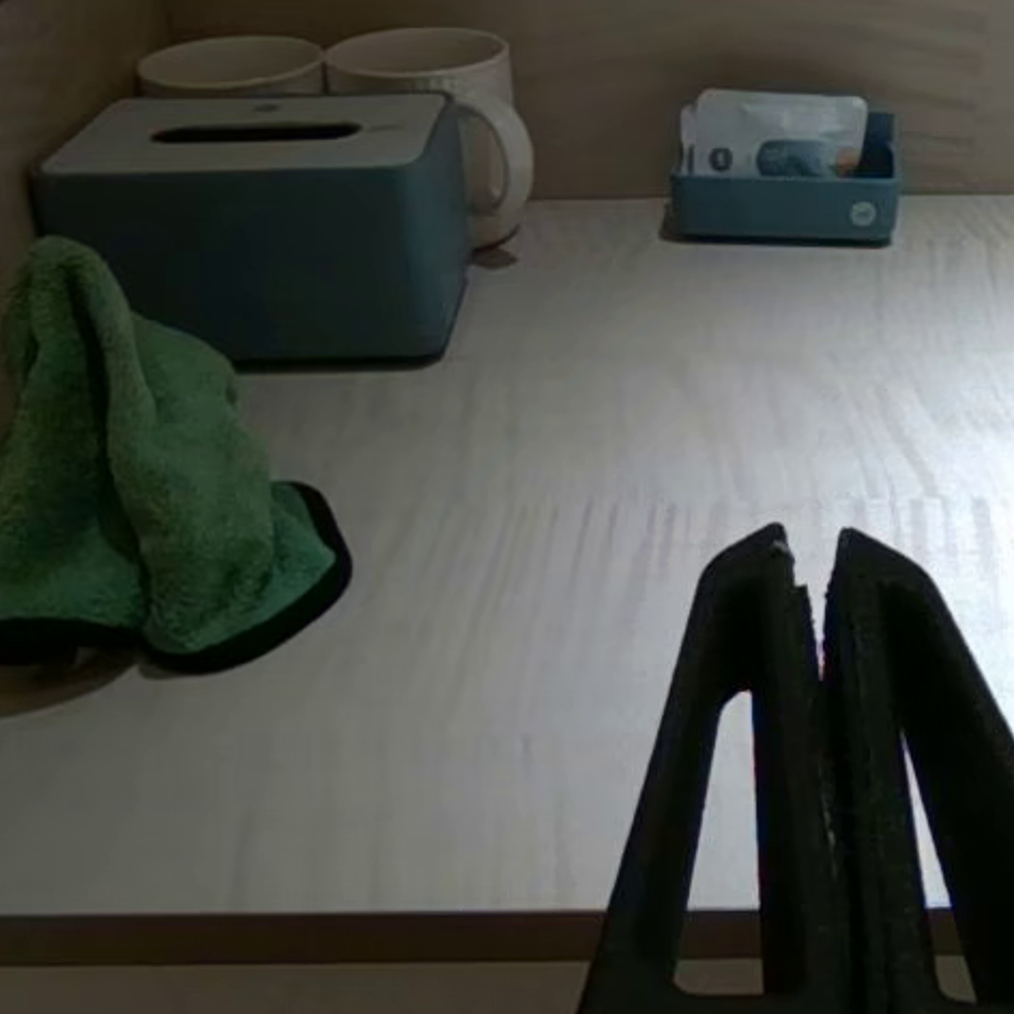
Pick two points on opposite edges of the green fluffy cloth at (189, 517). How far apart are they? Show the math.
True span ≈ 11.4 cm
Opposite edges: (2, 443), (347, 581)
Span in the image = √((347 - 2)² + (581 - 443)²) = 372 px
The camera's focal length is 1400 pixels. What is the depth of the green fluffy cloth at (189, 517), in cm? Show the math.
Distance from the camera = focal length × true span / span in the image = 1400 × 11.4 / 372 = 42.9 cm
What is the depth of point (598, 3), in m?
0.713
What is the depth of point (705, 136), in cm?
71.0
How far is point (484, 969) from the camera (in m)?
0.369
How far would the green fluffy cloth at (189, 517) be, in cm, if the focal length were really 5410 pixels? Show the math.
Distance from the camera = focal length × true span / span in the image = 5410 × 11.4 / 372 = 165.8 cm
